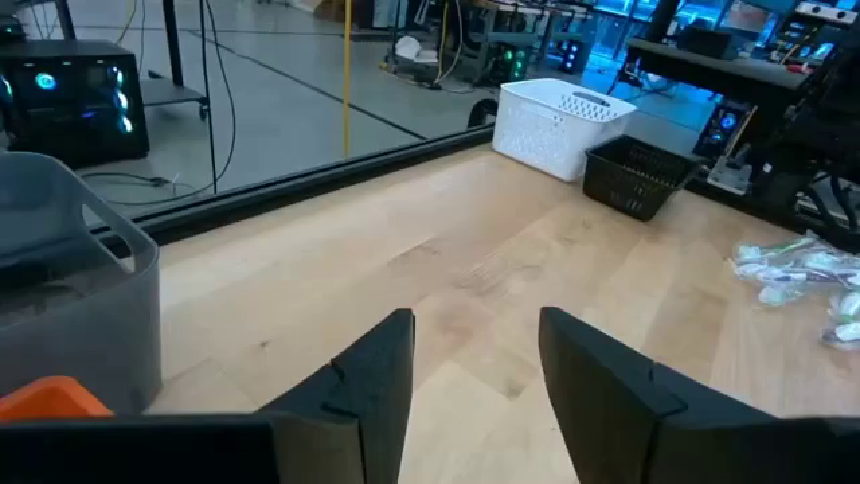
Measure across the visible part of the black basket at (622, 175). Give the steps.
Actual size ≈ 10.0 cm
Edge pixels: (587, 155), (672, 193)
Size in pixels = √((672 − 587)² + (193 − 155)²) = 93 px
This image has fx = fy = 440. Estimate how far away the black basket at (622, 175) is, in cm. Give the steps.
Distance = focal length × actual size ÷ size in pixels = 440 × 10.0 ÷ 93 = 47.3 cm
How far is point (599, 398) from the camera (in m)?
0.07
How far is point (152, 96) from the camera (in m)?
2.46
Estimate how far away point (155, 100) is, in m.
2.41
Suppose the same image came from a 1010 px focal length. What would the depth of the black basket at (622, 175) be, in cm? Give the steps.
Distance = focal length × actual size ÷ size in pixels = 1010 × 10.0 ÷ 93 = 108.6 cm
